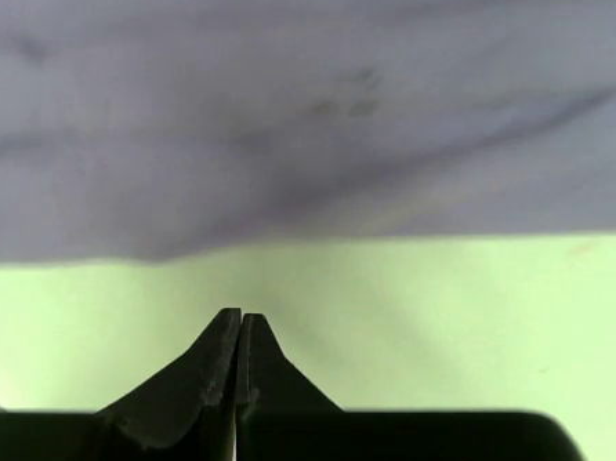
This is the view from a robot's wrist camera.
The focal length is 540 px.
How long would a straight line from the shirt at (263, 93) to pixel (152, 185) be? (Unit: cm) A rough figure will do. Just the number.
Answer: 6
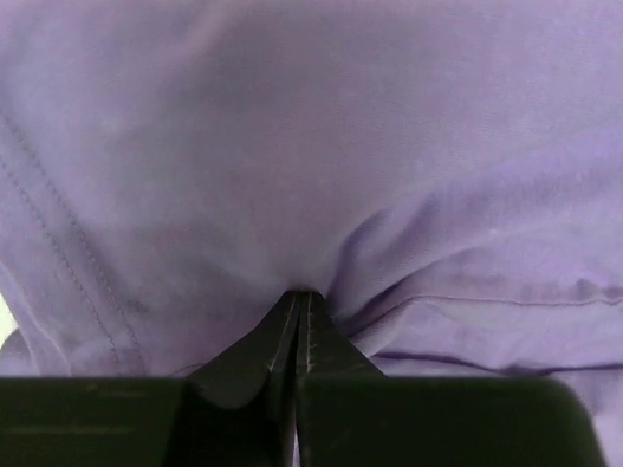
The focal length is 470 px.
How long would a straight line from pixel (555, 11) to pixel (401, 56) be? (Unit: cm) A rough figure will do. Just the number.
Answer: 4
